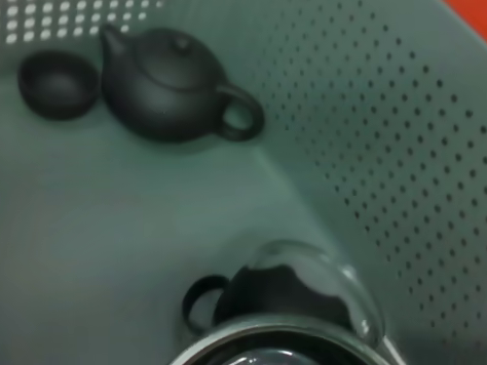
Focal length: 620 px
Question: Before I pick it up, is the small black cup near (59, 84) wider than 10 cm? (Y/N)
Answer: N

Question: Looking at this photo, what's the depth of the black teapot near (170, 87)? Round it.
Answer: 37 cm

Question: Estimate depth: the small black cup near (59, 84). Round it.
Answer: 38 cm

